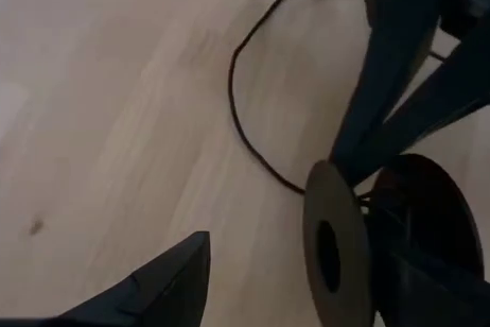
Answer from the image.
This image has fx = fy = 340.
- the small round black spool at (334,228) lateral offset from jaws: right 1.5 centimetres
- vertical aim offset for the small round black spool at (334,228), gripper frame: up 0.4 centimetres
- forward distance from fingertips along the approach axis to the small round black spool at (334,228): 0.5 centimetres
